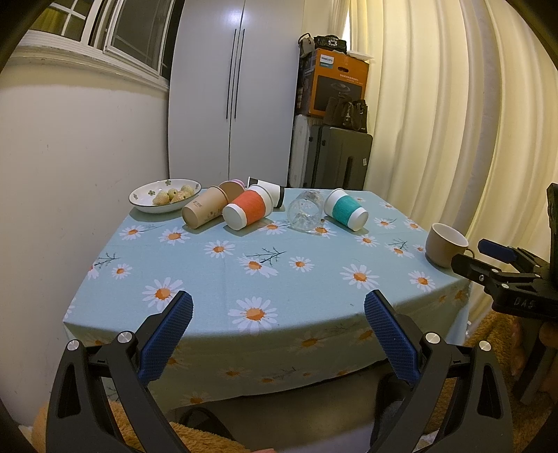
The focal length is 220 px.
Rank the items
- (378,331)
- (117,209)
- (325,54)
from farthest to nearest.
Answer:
1. (325,54)
2. (117,209)
3. (378,331)

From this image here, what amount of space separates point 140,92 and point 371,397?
5.578ft

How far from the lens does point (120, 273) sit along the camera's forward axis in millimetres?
277

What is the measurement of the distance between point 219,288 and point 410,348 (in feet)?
0.877

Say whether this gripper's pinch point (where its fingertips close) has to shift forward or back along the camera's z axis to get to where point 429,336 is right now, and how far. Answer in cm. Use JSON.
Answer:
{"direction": "back", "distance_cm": 6.8}

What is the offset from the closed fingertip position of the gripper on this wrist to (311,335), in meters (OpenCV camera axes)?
(0.042, 0.098, 0.128)

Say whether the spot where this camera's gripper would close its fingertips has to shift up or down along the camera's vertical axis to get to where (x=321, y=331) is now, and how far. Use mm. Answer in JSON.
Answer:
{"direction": "down", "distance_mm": 94}

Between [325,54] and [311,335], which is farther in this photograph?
[325,54]

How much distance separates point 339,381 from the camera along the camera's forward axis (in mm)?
534

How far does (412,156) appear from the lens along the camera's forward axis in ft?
3.432

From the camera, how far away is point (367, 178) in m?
1.404

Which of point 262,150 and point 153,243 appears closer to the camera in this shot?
point 153,243

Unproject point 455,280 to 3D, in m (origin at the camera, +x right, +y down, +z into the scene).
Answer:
(0.366, 0.098, 0.332)

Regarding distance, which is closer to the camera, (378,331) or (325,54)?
(378,331)

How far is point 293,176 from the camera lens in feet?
5.847

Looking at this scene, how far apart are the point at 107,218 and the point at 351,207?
912 mm

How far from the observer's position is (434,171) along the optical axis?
886mm

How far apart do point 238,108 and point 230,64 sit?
1.288 ft

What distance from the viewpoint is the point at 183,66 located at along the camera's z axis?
114.7 centimetres

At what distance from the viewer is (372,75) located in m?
1.149

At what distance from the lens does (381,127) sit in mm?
1199

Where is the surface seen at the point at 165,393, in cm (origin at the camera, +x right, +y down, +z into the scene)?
(-20.5, 28.7, 26.5)

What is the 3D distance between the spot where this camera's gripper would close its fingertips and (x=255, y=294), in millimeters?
167

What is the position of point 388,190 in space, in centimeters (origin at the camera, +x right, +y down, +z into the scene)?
(72.2, -28.4, 129.1)

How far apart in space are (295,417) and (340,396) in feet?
0.499

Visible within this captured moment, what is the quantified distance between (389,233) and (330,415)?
20.77 inches

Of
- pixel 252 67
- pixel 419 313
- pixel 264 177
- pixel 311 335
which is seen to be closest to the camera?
pixel 311 335
